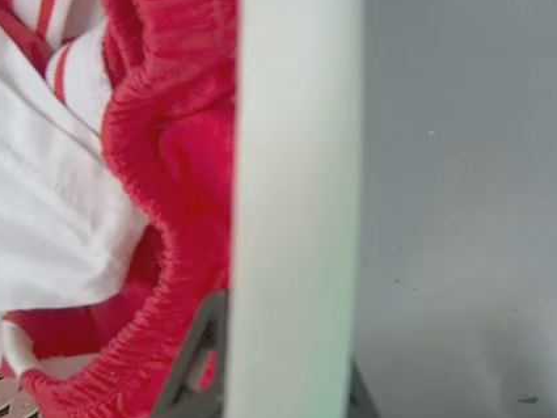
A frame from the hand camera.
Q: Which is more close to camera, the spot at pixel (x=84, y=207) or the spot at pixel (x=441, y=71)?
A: The spot at pixel (x=84, y=207).
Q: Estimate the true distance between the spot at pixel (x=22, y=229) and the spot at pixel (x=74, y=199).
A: Roughly 1.7 cm.
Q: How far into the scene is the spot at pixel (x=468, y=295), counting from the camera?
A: Roughly 50.2 cm.
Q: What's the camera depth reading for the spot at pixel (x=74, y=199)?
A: Roughly 18.3 cm.
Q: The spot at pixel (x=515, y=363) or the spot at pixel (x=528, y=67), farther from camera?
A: The spot at pixel (x=515, y=363).
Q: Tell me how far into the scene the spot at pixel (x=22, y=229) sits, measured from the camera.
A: Roughly 18.2 cm.
